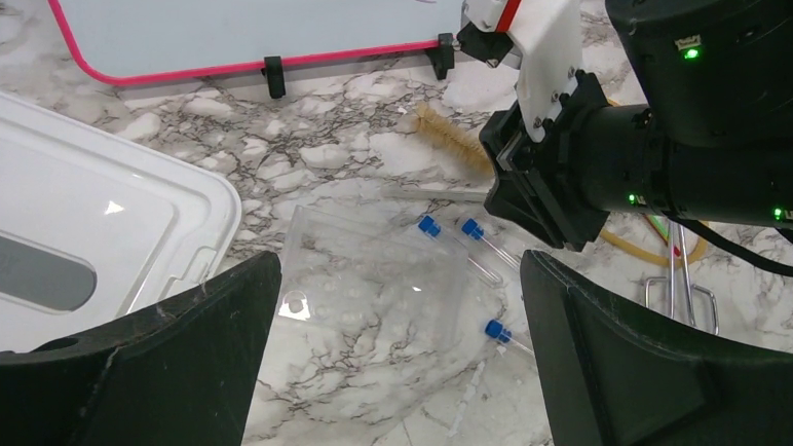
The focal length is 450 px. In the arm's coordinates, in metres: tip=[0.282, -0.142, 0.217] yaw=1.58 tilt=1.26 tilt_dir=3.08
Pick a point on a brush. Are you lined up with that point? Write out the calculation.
Brush: at (433, 126)
Where the gripper would land if it went straight down: (350, 328)
Offset right in the picture ≈ 0.060 m
Offset up in the picture ≈ 0.167 m
Picture right, in the arm's axes = (cos(yaw), sin(yaw)) = (cos(1.58), sin(1.58)) = (-0.009, 1.000)
Picture up, in the arm's axes = (-sin(yaw), cos(yaw)) = (-1.000, -0.009)
Move = offset right × picture right + offset up × picture up = 0.060 × (-0.009, 1.000) + 0.167 × (-1.000, -0.009) = (-0.168, 0.058) m
Goal = tip + move = (0.282, -0.142) + (-0.168, 0.058) = (0.114, -0.084) m
Distance to move = √((-0.168)² + 0.058²) = 0.178 m
Lined up (within 0.02 m)? 0.178 ≥ 0.02, so no
